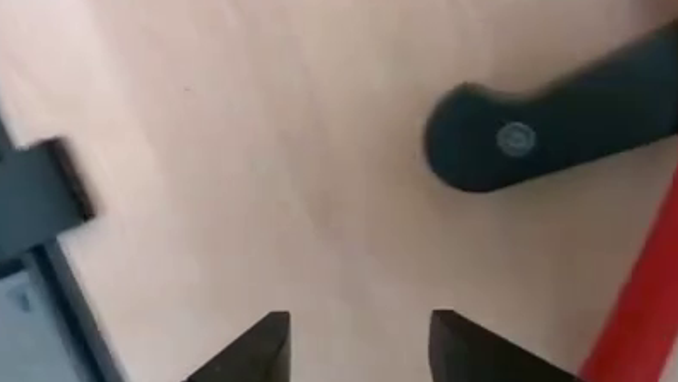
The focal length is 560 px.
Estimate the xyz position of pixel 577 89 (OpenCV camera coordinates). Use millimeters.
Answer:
(39, -16, 92)

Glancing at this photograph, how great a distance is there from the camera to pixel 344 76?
116mm

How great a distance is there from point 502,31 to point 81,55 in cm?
10.1

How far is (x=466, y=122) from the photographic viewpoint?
98 mm

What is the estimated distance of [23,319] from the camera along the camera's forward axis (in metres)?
0.173

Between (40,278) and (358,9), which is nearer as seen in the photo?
(358,9)

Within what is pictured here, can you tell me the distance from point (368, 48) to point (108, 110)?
0.233ft

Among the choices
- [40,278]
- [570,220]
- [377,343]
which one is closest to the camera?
[570,220]

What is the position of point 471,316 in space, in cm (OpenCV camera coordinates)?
(2.9, 2.7, 11.9)

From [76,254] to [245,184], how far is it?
64 mm

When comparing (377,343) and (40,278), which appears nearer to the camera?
(377,343)

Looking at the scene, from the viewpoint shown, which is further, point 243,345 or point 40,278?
point 40,278

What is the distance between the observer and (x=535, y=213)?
10.9 centimetres

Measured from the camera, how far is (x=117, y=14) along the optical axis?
0.430 feet

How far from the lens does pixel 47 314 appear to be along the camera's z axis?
0.166m

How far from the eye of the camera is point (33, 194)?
14.7 centimetres

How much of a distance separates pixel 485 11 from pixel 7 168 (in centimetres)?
12.9

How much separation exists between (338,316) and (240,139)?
0.048 meters

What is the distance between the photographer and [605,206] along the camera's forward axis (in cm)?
10.5

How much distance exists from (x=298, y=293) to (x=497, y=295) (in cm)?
4.7

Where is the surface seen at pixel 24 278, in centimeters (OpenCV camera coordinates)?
(-9.8, 2.7, 16.3)

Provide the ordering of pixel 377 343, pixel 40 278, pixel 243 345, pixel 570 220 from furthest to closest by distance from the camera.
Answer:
1. pixel 40 278
2. pixel 377 343
3. pixel 570 220
4. pixel 243 345

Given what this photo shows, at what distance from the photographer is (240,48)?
123mm
